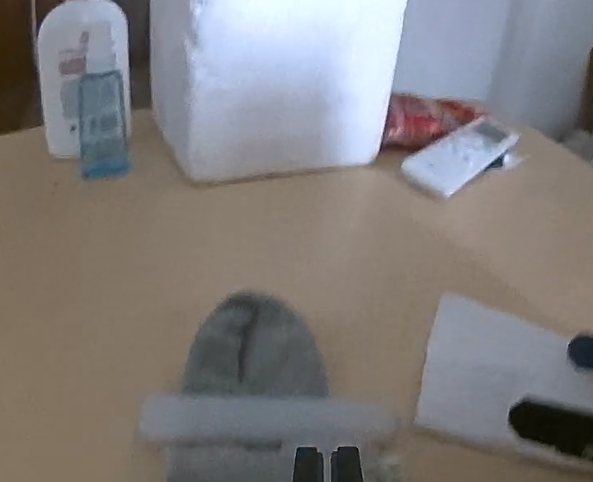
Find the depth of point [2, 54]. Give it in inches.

79.8

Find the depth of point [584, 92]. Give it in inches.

85.9

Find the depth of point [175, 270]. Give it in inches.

11.7

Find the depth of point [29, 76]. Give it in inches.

117.5

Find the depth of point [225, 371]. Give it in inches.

8.4

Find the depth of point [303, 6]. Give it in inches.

13.4

